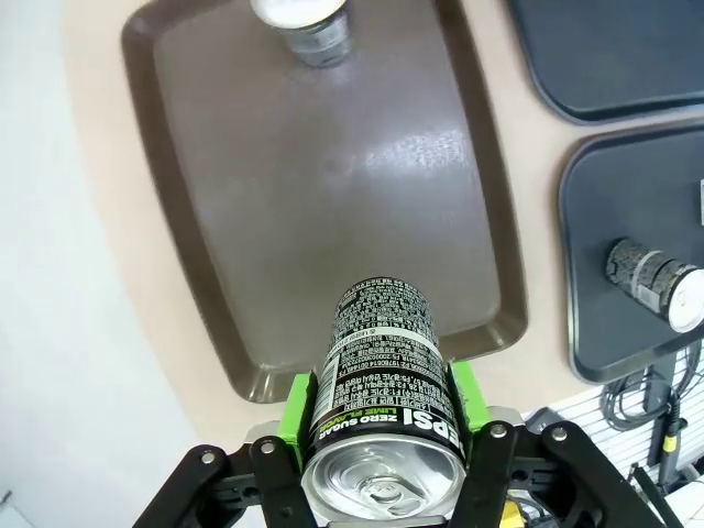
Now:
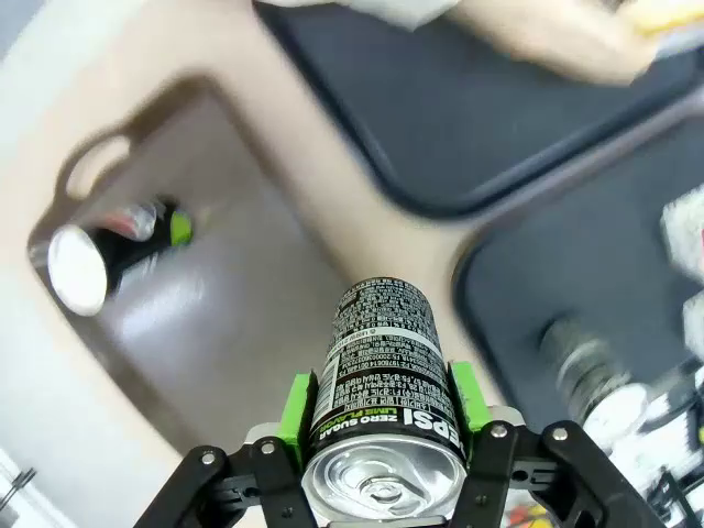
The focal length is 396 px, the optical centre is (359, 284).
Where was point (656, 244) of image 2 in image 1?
[693, 207]
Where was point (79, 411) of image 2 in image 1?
[73, 255]
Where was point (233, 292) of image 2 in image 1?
[361, 125]
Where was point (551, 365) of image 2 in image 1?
[624, 270]
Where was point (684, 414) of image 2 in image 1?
[654, 419]
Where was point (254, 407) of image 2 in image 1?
[323, 266]
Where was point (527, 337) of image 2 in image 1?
[598, 250]
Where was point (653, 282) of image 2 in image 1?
[687, 238]
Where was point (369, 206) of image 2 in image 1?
[511, 90]
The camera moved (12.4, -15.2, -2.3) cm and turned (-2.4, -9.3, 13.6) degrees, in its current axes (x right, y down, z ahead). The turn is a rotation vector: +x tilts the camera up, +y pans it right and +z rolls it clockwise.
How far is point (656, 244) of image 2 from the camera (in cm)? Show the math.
Match in image 1: (693, 207)
Lens distortion: too large to triangulate
Depth ≈ 27.7 cm
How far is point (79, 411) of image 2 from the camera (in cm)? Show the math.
Match in image 1: (73, 255)
Lens distortion: too large to triangulate
Depth ≈ 42.1 cm
